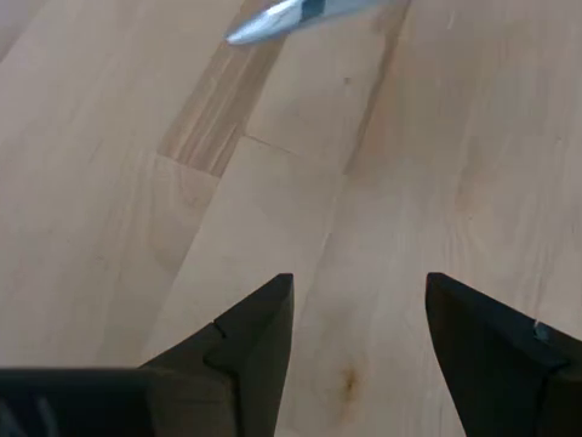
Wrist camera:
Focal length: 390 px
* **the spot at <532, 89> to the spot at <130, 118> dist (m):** 0.18
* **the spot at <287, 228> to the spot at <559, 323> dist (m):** 0.12
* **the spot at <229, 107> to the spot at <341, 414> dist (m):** 0.12
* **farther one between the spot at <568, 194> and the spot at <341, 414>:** spot at <568, 194>
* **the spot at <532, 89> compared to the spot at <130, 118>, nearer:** spot at <130, 118>
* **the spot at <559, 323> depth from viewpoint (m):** 0.15
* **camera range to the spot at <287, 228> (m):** 0.15
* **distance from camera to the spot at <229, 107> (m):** 0.16
